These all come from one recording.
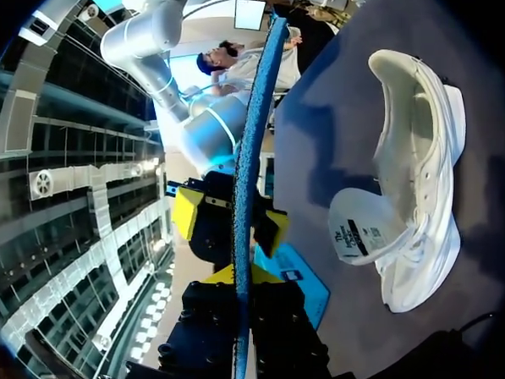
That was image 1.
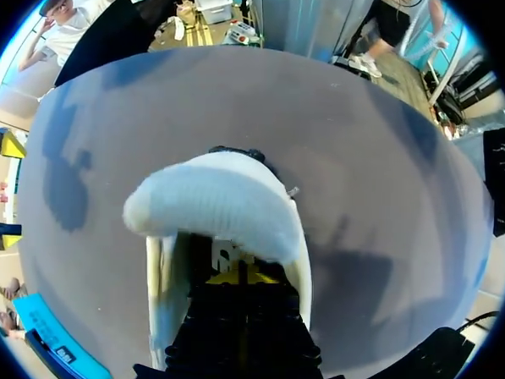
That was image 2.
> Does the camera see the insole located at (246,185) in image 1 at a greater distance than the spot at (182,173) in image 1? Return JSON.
{"estimate": false}
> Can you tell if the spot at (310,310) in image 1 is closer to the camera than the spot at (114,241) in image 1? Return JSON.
{"estimate": true}
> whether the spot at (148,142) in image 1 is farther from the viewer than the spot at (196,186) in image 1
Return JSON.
{"estimate": true}
